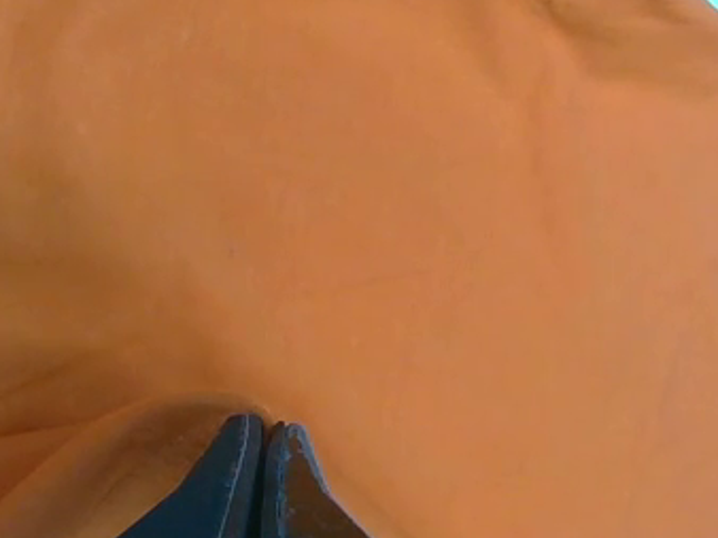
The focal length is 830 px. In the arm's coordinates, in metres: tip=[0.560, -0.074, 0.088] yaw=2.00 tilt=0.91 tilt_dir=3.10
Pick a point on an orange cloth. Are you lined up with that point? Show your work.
Orange cloth: at (73, 120)
Going straight down, the gripper lands at: (136, 378)
Error right in the image: about -0.014 m
Error up in the image: about 0.063 m
Image right, in the arm's axes = (cos(yaw), sin(yaw)) = (cos(2.00), sin(2.00)) = (-0.416, 0.909)
Image up, in the arm's axes = (-sin(yaw), cos(yaw)) = (-0.909, -0.416)
Move = error right * image right + error up * image up = -0.014 * (-0.416, 0.909) + 0.063 * (-0.909, -0.416) = (-0.051, -0.039) m
Target = tip + move = (0.560, -0.074) + (-0.051, -0.039) = (0.509, -0.113) m
Length of the move = sqrt((-0.051)^2 + (-0.039)^2) = 0.064 m
Lined up (within 0.02 m)? 0.064 >= 0.02, so no
